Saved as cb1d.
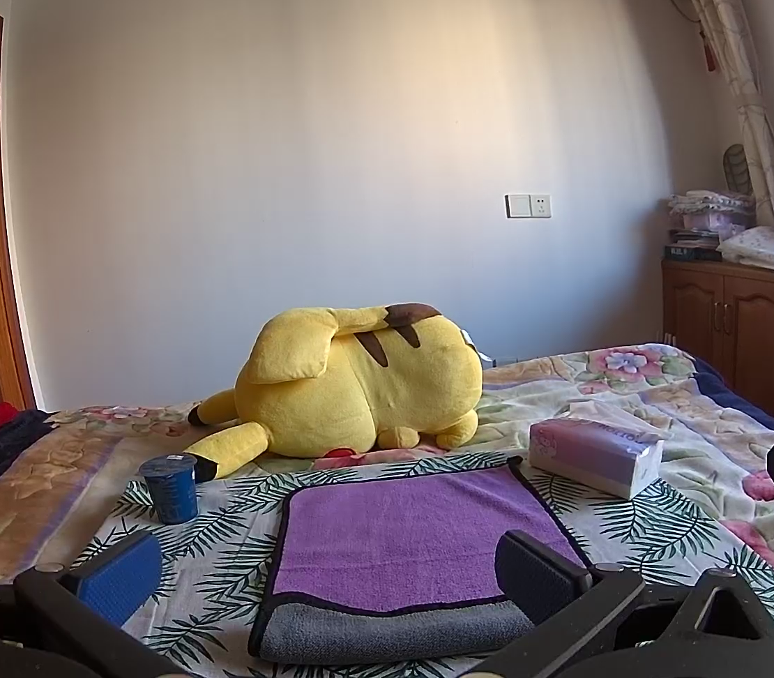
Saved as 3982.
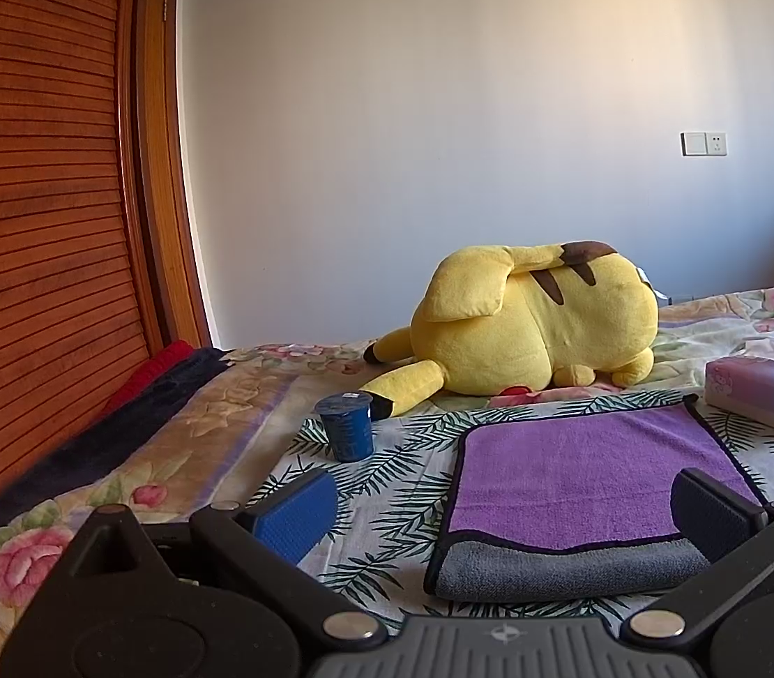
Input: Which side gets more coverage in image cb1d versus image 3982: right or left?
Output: Right.
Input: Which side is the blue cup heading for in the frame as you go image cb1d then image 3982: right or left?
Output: Right.
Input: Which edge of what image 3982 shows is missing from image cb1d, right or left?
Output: Left.
